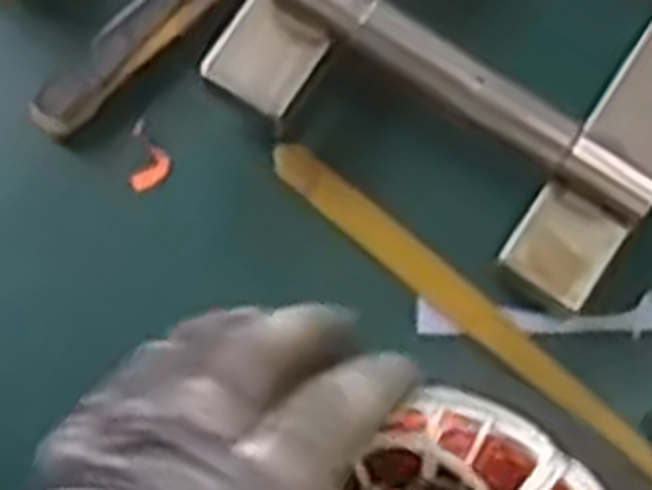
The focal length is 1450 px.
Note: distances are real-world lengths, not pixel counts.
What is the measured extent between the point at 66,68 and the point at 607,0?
0.22 meters

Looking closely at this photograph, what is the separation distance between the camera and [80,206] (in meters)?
0.60

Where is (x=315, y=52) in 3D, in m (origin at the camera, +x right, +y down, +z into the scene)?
(-0.004, -0.076, 0.571)

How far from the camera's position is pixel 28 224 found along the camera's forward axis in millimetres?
603

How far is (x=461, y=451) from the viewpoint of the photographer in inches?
15.72

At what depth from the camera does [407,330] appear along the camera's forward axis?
1.910ft

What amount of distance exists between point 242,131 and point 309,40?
2.00 inches

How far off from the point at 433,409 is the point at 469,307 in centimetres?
17.9

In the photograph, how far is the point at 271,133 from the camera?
0.59 metres

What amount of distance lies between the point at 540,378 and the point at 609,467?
0.04m

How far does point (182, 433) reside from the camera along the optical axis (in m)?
0.35

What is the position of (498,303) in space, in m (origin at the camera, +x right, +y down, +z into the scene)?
(0.070, 0.023, 0.581)

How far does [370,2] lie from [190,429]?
25.3 cm

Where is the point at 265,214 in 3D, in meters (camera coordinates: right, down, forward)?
(-0.024, -0.013, 0.595)

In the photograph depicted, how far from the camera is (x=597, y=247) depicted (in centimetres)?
55.8

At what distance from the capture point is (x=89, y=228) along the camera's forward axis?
602mm

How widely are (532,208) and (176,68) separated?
0.16 metres

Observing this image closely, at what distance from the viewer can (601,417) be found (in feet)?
1.86
